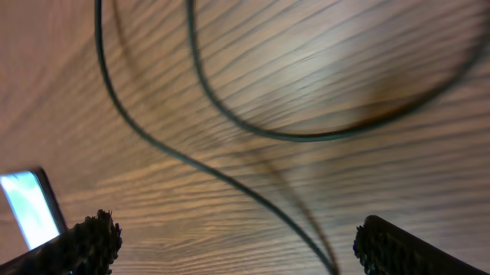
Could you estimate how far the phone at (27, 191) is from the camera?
0.272 metres.

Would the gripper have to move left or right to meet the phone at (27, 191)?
Left.

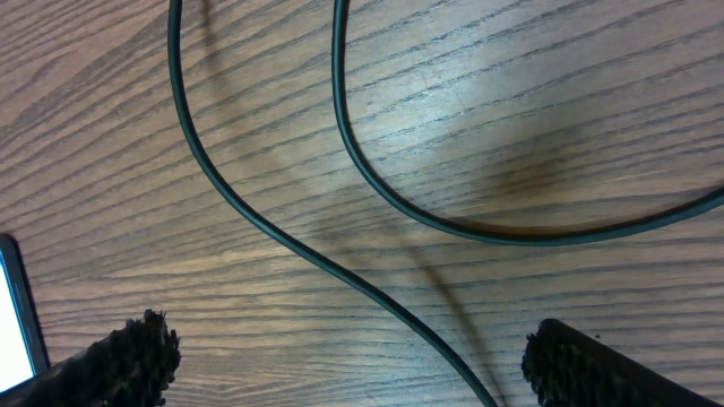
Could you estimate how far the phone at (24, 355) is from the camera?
0.228 metres.

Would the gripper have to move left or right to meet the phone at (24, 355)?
Left.

